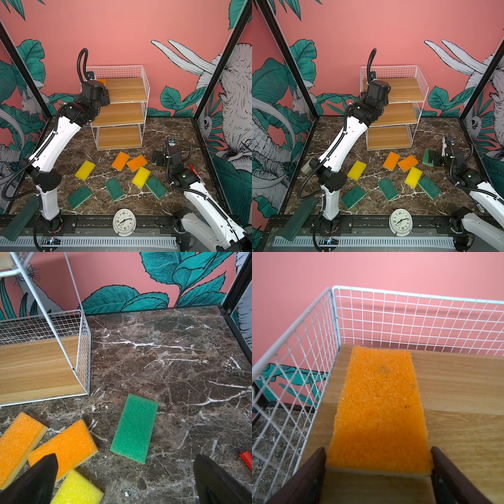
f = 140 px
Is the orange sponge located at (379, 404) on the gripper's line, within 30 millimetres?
Yes
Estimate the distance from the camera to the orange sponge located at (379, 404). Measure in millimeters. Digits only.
111
